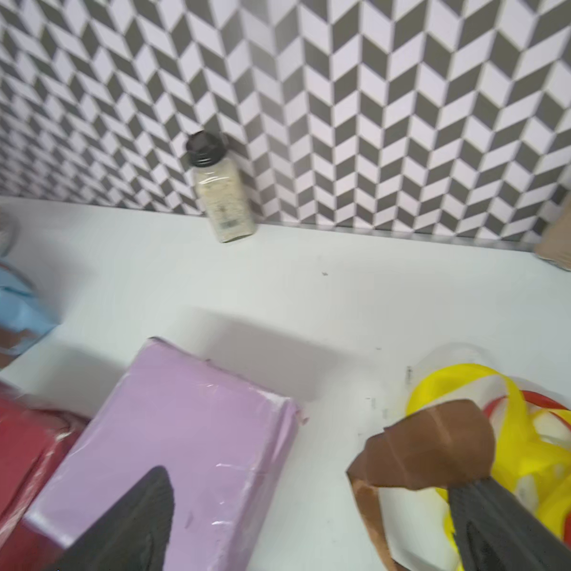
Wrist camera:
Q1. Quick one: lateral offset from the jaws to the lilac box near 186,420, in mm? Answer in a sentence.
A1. The arm's lateral step to align the jaws with the lilac box near 186,420 is 75 mm to the left.

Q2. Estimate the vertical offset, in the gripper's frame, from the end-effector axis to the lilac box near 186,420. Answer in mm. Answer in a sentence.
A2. The up/down offset of the lilac box near 186,420 from the tool axis, in gripper coordinates, is 86 mm down.

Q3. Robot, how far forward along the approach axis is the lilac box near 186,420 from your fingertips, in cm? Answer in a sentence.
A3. The axial distance from the jaws to the lilac box near 186,420 is 10.2 cm.

